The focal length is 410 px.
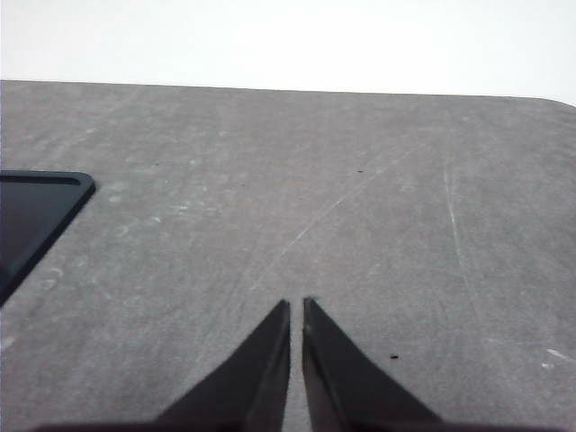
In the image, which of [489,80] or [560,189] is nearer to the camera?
[560,189]

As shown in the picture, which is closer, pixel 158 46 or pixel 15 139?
pixel 15 139

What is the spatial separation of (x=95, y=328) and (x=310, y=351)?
8.45 inches

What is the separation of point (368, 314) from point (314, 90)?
1.642ft

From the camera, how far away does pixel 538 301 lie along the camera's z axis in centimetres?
29.6

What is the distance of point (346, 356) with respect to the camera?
0.292 feet

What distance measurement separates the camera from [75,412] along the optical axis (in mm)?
216

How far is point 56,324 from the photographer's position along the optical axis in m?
0.265

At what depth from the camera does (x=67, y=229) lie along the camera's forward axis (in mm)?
349

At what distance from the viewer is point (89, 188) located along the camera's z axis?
1.295 ft

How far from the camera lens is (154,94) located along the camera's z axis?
0.655 m

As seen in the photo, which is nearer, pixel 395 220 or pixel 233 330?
pixel 233 330

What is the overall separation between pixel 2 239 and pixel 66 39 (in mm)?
464

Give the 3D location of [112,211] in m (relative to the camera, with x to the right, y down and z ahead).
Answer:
(-0.169, -0.004, 0.375)

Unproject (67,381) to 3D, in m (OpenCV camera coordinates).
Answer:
(-0.130, 0.094, 0.232)

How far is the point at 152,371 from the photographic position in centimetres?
23.9

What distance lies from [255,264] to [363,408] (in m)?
0.254

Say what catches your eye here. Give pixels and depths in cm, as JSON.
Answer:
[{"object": "tray", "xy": [36, 211], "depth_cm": 36.3}, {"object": "grey tabletop", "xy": [360, 207], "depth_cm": 39.5}]
